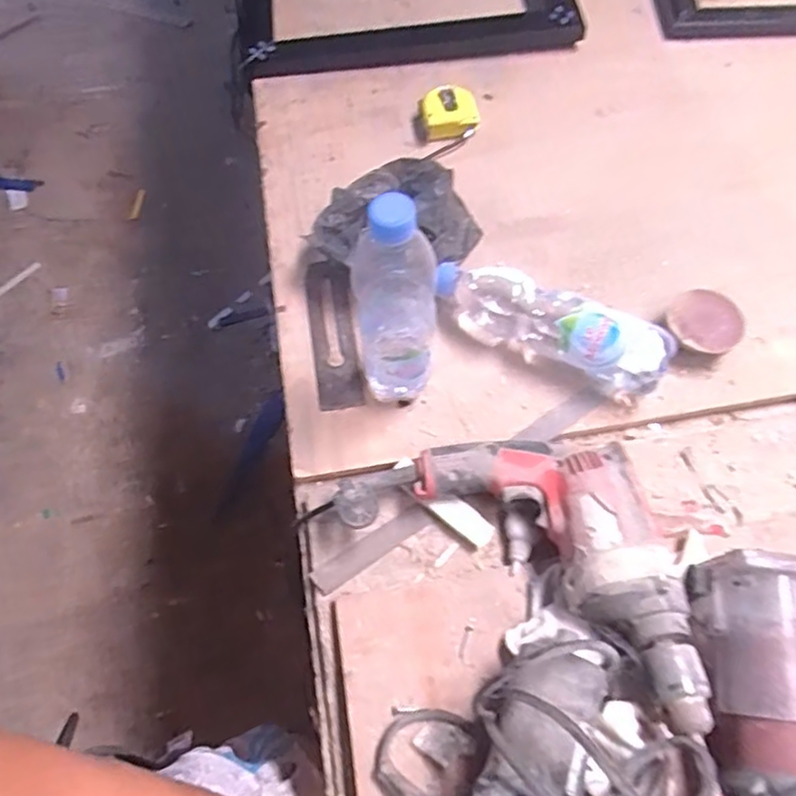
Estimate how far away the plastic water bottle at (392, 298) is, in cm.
55.1
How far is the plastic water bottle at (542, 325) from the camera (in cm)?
64.2
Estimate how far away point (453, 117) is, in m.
0.787
